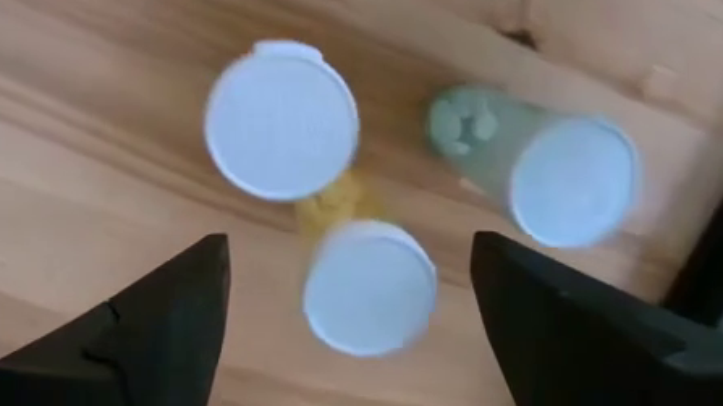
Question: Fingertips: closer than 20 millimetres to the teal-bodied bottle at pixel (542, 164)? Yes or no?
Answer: No

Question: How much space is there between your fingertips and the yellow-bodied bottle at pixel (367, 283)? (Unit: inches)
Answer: 0.4 inches

